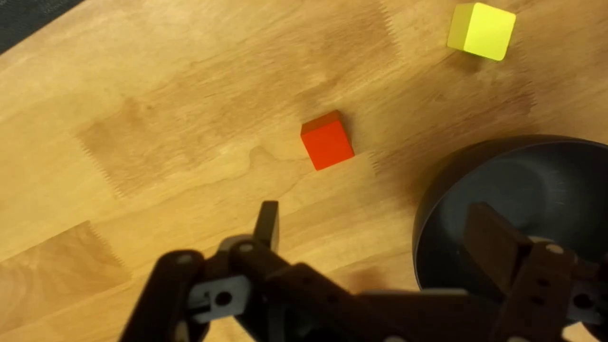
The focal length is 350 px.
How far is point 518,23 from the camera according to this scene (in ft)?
0.828

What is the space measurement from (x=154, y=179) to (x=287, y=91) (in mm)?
145

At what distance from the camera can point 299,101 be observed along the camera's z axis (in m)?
0.281

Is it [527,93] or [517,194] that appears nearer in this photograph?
[527,93]

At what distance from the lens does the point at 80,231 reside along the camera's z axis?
339 millimetres

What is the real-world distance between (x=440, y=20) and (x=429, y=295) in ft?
0.732

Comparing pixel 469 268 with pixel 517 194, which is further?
pixel 469 268

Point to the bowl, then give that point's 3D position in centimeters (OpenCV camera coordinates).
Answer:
[513, 180], at (17.8, 0.6, 29.8)

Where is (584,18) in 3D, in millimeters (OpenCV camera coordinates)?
(200, -111, 249)

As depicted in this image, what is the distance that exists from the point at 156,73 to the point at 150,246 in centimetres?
17.0

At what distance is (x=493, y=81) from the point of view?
0.270m

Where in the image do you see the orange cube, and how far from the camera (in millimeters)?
(327, 145), 265 millimeters

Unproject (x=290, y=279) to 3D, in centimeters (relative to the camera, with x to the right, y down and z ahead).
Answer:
(-0.4, 2.8, 9.2)

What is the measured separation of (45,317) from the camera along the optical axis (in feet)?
1.278

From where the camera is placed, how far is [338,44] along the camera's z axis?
0.860ft

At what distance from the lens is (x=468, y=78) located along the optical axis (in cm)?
26.9

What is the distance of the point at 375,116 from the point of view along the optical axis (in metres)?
0.284

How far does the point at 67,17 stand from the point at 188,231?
0.199 m
